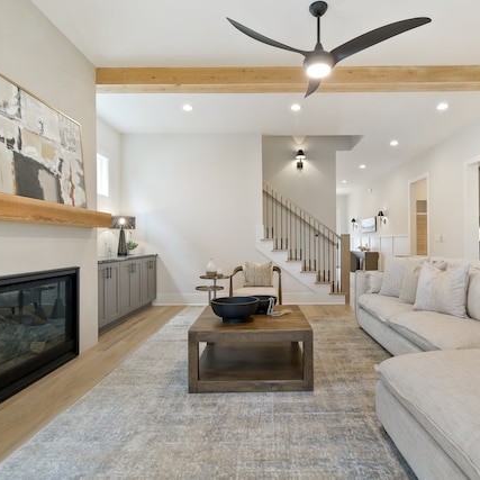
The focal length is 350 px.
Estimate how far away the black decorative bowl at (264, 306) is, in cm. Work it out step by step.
Edge pixels: (254, 297), (276, 297)
Actual span ≈ 19.8 cm
Apparent span = 276 - 254 = 22 px
Distance = focal length * actual span / apparent span = 350 * 19.8 / 22 = 315.0 cm
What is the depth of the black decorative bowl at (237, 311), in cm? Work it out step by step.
Edge pixels: (210, 305), (258, 305)
Actual span ≈ 38.4 cm
Apparent span = 258 - 210 = 48 px
Distance = focal length * actual span / apparent span = 350 * 38.4 / 48 = 280.0 cm
